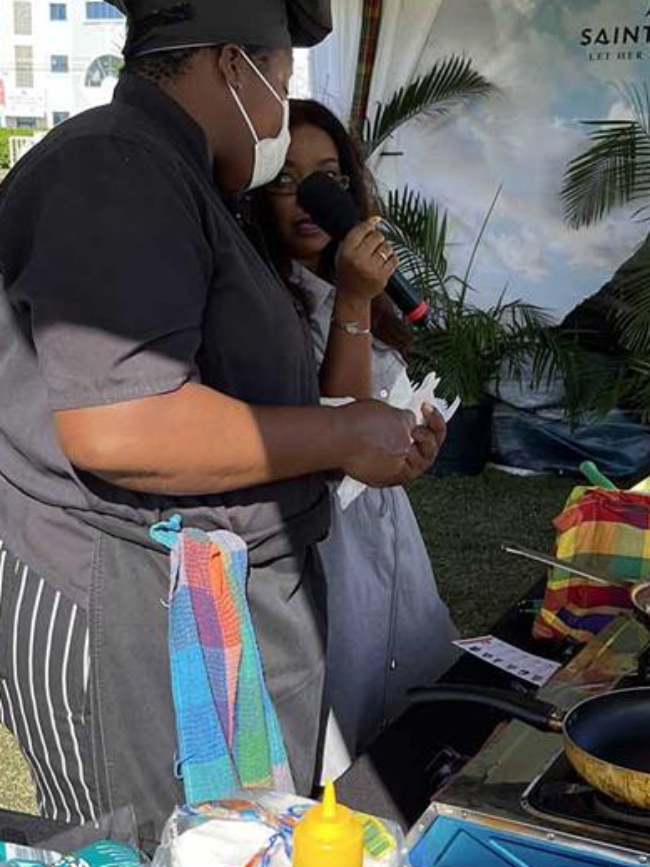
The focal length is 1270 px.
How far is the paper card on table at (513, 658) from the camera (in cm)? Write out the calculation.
Opposite edges: (459, 639), (551, 676)
Real size ≈ 14.5 cm
Apparent size = √((551 - 459)² + (676 - 639)²) = 99 px
Distance from the camera = focal length × real size / apparent size = 1270 × 14.5 / 99 = 186.0 cm
